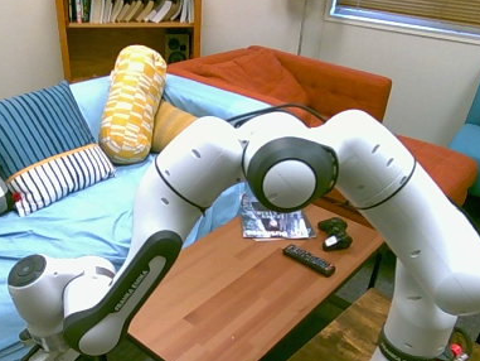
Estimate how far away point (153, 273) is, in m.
0.757
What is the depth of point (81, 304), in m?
0.790
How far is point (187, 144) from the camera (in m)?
0.718
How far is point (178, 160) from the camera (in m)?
0.721
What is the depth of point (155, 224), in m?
0.738
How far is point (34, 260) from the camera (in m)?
0.825
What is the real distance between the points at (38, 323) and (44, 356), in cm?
8.8
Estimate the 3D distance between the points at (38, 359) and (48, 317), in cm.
10.7
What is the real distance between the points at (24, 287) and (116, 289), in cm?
15.8
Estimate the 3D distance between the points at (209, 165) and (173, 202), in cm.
7.7
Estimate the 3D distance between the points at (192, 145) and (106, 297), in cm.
26.1
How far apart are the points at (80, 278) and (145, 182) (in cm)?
20.2
